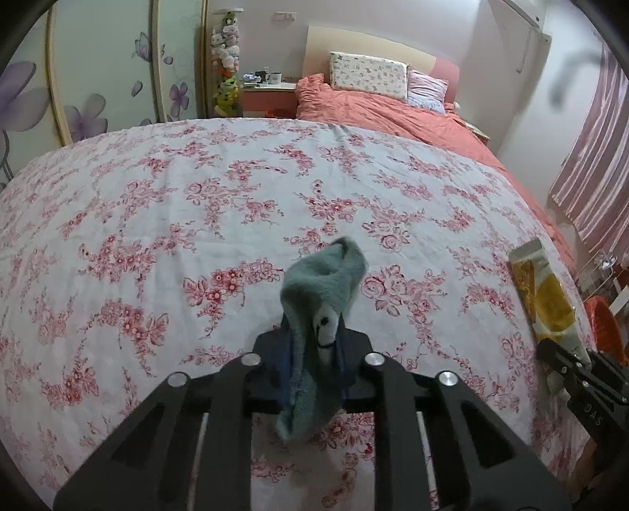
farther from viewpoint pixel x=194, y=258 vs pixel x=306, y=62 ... pixel x=306, y=62
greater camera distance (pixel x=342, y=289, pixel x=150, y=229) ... pixel x=150, y=229
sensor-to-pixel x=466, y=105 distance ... 180.4 centimetres
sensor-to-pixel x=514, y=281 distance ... 17.1 centimetres
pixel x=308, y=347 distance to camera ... 9.5 centimetres
